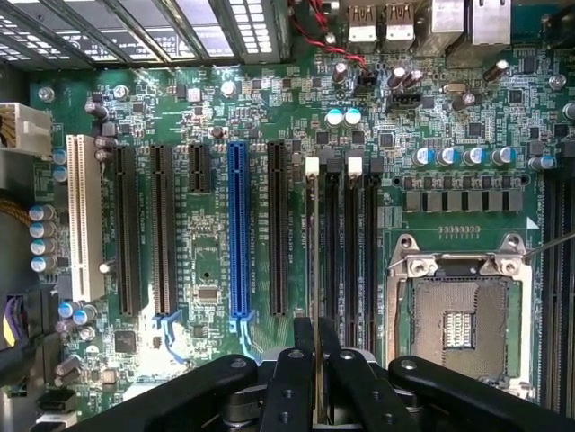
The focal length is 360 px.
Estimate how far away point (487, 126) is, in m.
0.18
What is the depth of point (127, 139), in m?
0.19
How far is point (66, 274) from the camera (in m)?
0.20
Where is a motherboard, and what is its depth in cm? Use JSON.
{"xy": [232, 202], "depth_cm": 18.4}
